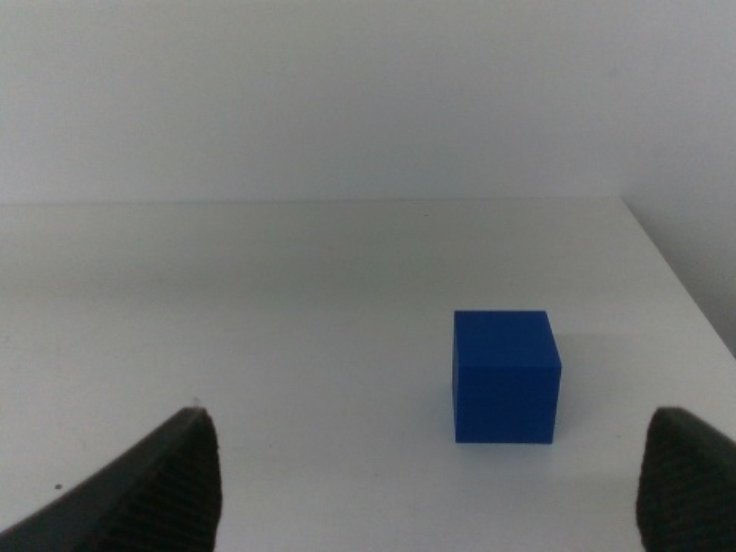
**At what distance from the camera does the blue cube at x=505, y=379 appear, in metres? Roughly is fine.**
0.33 m

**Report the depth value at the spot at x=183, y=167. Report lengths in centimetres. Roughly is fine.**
64 cm

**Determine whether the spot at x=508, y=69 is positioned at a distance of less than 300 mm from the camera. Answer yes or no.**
no

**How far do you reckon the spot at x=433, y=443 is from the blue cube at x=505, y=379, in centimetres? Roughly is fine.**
6 cm

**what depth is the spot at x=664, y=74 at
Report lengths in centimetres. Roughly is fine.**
59 cm

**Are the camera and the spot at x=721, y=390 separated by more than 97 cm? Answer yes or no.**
no

